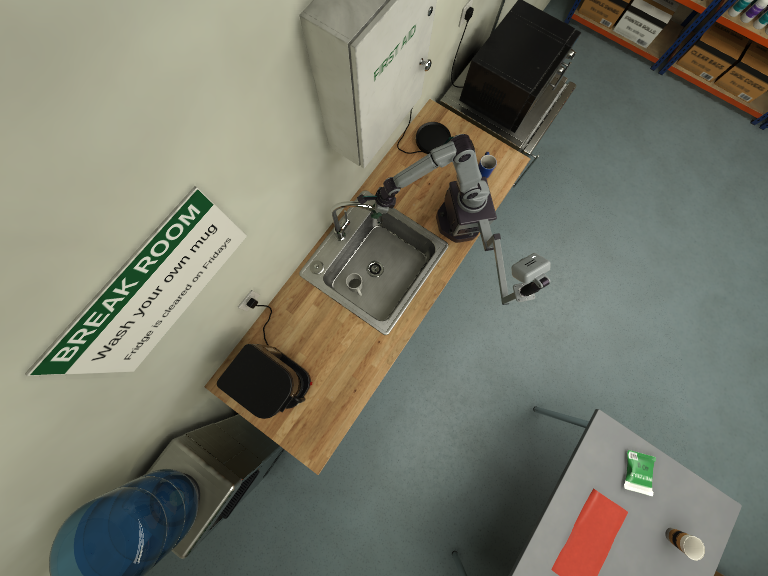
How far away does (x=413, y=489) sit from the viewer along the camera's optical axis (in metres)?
2.220

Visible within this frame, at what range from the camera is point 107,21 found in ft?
1.503

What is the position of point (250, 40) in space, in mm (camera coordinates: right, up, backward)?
(-263, 487, -664)

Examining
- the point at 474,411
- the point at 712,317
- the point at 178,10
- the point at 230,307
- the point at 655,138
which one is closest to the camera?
the point at 178,10

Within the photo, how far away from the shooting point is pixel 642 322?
248.6 centimetres

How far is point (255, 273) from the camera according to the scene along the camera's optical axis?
1260mm

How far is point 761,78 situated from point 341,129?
3640 millimetres

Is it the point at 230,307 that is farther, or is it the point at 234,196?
the point at 230,307

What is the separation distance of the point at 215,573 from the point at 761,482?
11.857 feet

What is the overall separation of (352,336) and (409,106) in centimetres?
94.9

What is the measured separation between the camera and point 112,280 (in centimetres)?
70.9

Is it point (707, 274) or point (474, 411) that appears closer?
point (474, 411)

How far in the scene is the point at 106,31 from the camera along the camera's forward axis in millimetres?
464

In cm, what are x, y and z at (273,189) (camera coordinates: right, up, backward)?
(-33.9, 30.2, -103.7)

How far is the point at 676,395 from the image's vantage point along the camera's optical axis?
7.802ft

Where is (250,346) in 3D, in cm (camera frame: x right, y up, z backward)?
(-47.4, -20.8, -119.8)

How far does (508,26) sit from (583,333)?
199.0 cm

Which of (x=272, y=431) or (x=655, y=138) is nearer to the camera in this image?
(x=272, y=431)

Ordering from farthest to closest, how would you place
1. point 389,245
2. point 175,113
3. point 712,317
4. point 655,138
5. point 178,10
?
point 655,138
point 712,317
point 389,245
point 175,113
point 178,10

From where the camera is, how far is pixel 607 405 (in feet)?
7.727

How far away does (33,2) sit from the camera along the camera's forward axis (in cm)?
39.1

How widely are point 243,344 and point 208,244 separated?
0.722 metres

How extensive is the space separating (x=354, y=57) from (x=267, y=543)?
103.50 inches
